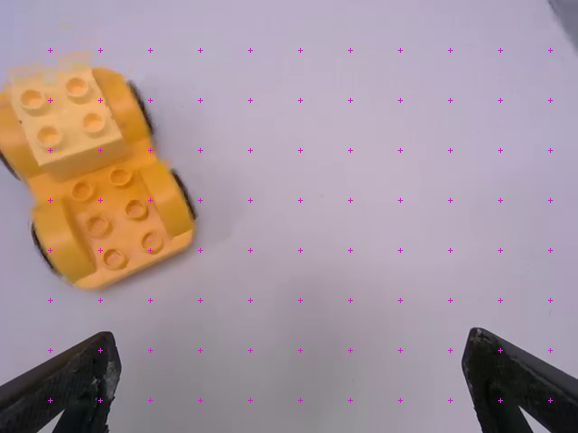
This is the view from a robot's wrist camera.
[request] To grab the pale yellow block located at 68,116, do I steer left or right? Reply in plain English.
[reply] Horizontally, the pale yellow block located at 68,116 is offset from the gripper to the left.
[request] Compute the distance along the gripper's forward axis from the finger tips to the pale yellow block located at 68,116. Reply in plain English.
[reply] The along-axis distance from the fingertips to the pale yellow block located at 68,116 works out to 71 mm.
